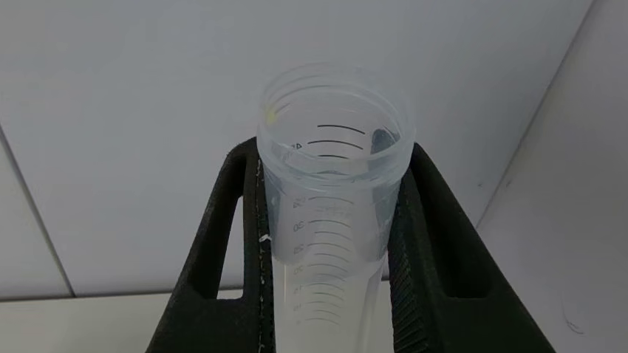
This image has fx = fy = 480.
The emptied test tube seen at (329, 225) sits 141 millimetres from the camera.
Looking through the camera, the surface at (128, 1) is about 269 millimetres away.
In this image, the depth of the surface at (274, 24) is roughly 295 millimetres.
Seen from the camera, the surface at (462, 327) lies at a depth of 102 millimetres.
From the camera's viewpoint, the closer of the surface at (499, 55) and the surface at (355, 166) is the surface at (355, 166).
